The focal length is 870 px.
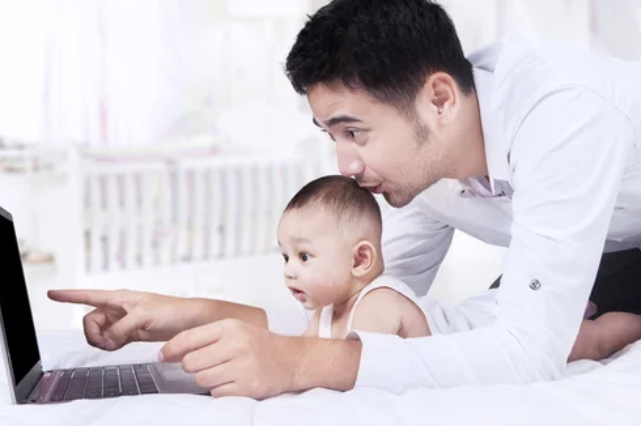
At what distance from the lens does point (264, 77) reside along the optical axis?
5246 millimetres

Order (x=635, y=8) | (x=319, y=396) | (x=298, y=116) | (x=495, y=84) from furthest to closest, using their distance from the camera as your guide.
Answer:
1. (x=298, y=116)
2. (x=635, y=8)
3. (x=495, y=84)
4. (x=319, y=396)

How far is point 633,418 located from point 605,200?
351 mm

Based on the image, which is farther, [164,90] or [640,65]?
[164,90]

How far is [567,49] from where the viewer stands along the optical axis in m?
1.27

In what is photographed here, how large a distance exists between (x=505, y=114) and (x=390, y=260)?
57 centimetres

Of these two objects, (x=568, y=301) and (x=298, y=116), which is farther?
(x=298, y=116)

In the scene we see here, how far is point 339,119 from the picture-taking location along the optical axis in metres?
1.25

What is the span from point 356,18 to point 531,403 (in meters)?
0.62

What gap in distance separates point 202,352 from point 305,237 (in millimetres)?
428

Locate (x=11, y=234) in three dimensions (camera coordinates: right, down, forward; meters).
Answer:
(-0.45, 0.03, 1.28)

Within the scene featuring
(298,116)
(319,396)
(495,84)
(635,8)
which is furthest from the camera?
(298,116)

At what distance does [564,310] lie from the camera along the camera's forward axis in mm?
1090

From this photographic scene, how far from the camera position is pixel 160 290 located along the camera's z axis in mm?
3719

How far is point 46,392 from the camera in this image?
106 centimetres

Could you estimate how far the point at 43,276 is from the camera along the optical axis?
11.7 feet

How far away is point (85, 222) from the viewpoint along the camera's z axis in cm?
355

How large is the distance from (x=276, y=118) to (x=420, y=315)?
12.3ft

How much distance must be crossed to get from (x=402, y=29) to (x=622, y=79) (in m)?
0.32

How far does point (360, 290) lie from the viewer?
4.60ft

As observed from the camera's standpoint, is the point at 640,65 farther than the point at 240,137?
No

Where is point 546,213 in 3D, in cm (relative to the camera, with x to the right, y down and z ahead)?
(28, 0, 109)

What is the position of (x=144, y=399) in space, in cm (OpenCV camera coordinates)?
(-19, 20, 95)
